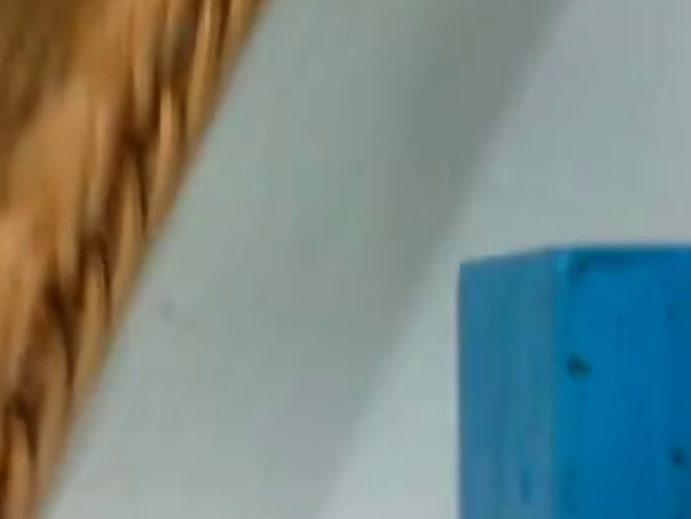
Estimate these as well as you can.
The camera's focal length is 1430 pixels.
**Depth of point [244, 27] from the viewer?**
Its depth is about 22.4 cm.

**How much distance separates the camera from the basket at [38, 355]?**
Depth: 21.3 cm.

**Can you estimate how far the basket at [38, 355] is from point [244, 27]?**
~6.0 cm

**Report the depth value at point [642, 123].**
Its depth is about 28.6 cm.

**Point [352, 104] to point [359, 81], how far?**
0.5 cm or so.

